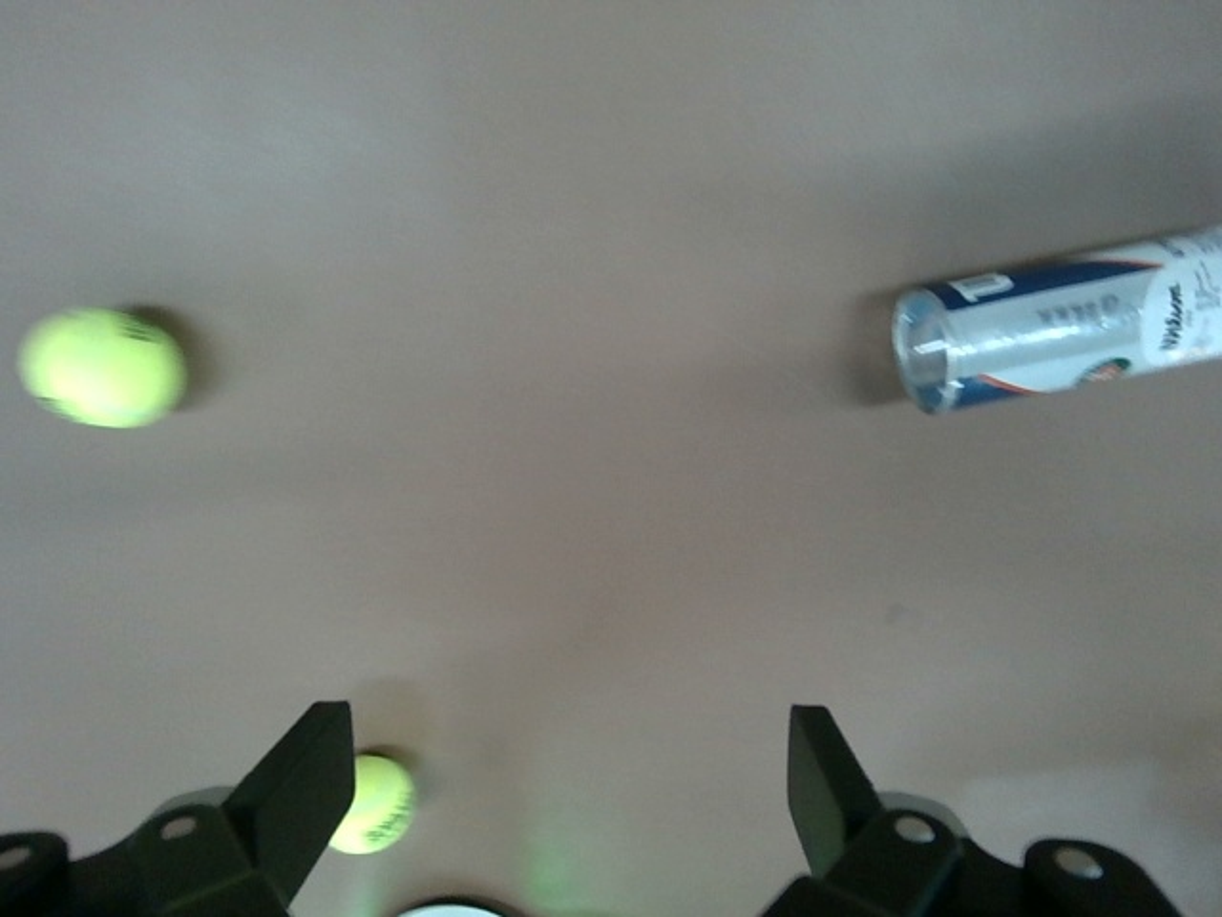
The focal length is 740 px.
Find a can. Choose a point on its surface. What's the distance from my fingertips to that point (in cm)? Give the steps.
Where the fingertips would meet: pixel (570, 746), depth ≈ 16.4 cm
Can: pixel (1068, 321), depth ≈ 41.5 cm
Forward = object depth − fingertip depth = 41.5 − 16.4 = 25.1 cm
Right of the fingertips ≈ 26.5 cm
Down from the fingertips ≈ -14.4 cm
Distance = √(forward² + right² + down²) = √(25.1² + 26.5² + (-14.4)²) = 39.2 cm
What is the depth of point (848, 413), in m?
0.494
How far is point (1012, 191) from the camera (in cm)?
44.6
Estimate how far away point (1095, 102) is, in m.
0.429
